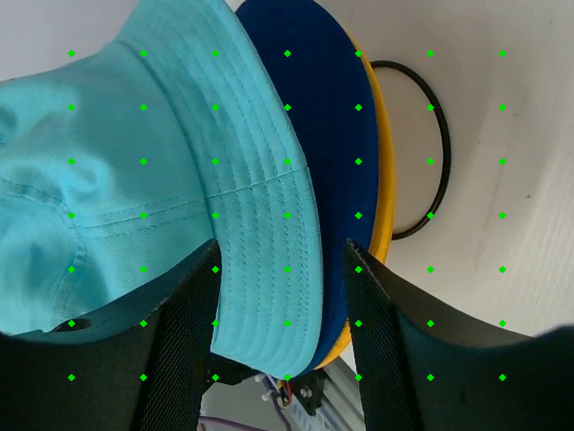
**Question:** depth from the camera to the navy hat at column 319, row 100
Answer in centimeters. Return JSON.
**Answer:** {"answer_cm": 20.2}

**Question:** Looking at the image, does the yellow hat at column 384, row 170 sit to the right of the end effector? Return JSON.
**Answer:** {"answer": true}

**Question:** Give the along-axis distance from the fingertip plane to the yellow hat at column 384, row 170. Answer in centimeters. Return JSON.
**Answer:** {"answer_cm": 4.5}

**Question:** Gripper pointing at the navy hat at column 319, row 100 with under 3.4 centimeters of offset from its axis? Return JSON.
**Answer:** {"answer": true}

